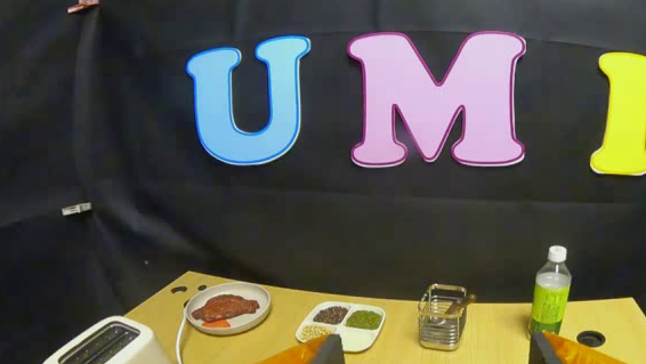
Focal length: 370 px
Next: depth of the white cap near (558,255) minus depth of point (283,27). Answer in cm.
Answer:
-30.8
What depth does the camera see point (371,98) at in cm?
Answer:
76.1
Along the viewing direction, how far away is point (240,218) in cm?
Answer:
94.6
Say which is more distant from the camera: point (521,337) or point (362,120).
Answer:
point (362,120)
